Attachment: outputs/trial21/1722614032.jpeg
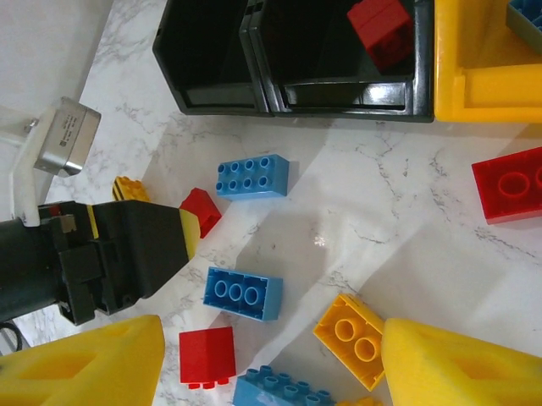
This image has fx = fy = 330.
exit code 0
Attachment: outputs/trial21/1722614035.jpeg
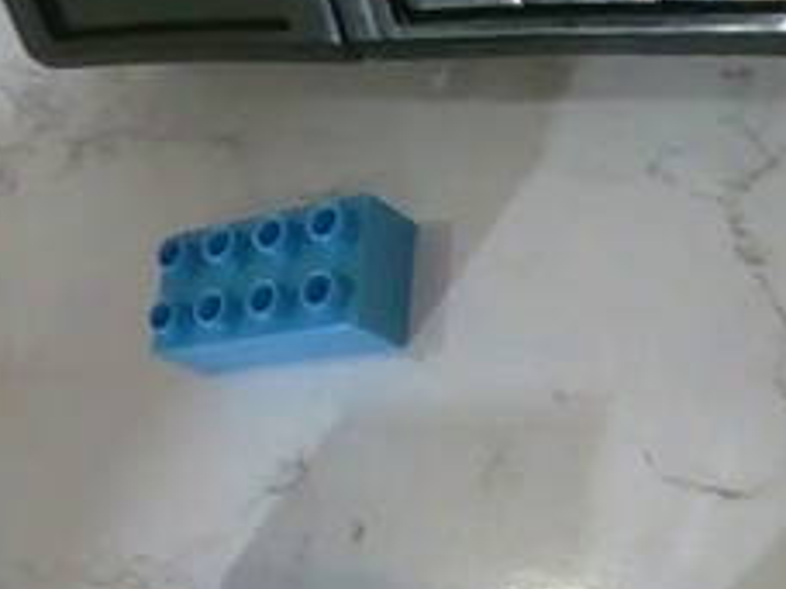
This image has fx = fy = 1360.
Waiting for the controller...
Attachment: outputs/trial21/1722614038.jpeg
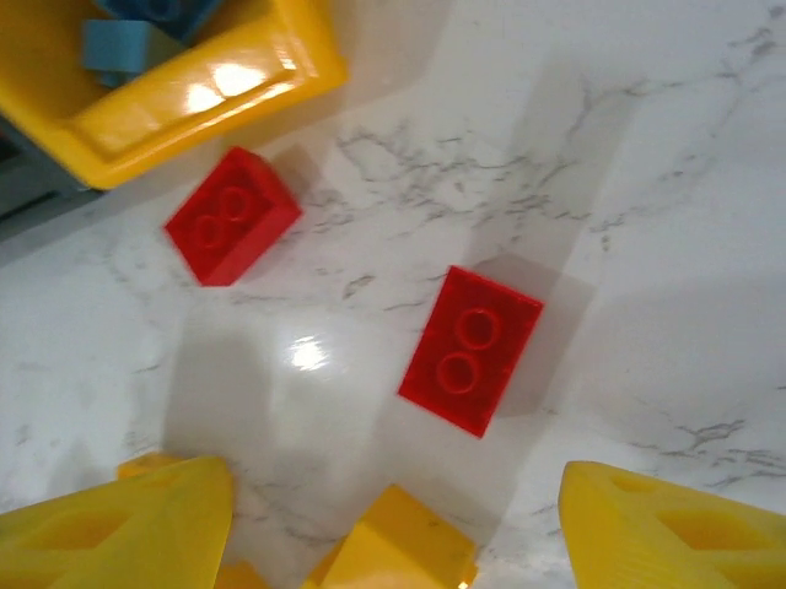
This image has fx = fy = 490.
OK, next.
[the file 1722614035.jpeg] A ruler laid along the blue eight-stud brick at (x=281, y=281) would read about 65 mm.
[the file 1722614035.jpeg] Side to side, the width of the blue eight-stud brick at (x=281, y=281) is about 34 mm.
